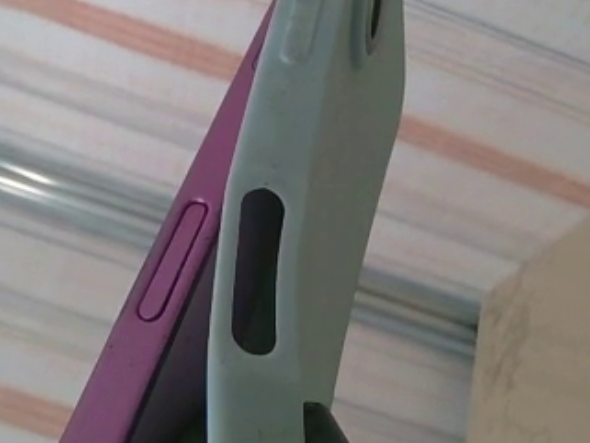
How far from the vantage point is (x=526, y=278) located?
785mm

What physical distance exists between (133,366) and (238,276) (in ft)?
0.061

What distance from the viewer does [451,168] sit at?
0.689 m

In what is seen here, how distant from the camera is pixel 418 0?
0.531m

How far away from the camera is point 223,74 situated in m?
0.650

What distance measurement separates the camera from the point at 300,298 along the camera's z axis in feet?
0.280

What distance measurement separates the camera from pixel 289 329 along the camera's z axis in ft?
0.268

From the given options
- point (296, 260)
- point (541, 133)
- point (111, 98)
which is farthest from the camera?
point (111, 98)

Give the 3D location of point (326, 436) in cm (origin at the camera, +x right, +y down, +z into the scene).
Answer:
(0.3, 2.4, 8.3)

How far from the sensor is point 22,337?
2.602ft

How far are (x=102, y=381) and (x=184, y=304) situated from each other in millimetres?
14

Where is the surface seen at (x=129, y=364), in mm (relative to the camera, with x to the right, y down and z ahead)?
(-21, 18, 90)

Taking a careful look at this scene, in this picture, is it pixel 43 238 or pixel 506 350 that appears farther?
pixel 43 238

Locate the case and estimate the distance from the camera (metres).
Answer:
(307,129), 0.088 metres

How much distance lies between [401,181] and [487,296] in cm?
22.7

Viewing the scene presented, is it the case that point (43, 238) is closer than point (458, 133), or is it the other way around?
point (458, 133)

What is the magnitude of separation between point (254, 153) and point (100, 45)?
2.009ft

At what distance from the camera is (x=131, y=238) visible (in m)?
0.869
